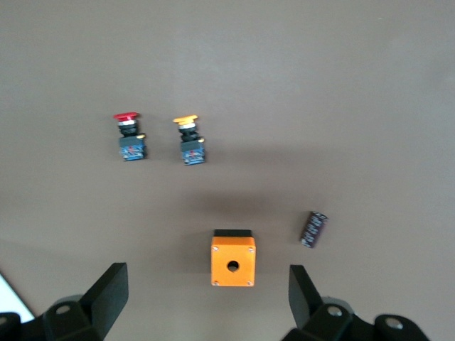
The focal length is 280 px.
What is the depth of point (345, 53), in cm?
44.3
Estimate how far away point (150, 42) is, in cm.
43.8
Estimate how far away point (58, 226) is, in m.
0.513
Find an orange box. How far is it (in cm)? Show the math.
Location: (232, 252)
Opposite edges: (233, 230), (233, 285)
Apparent size = 285 - 230 = 55 px
Real size ≈ 9.6 cm
Depth = focal length × real size / apparent size = 280 × 9.6 / 55 = 48.9 cm
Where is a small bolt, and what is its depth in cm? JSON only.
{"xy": [392, 322], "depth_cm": 9.5}
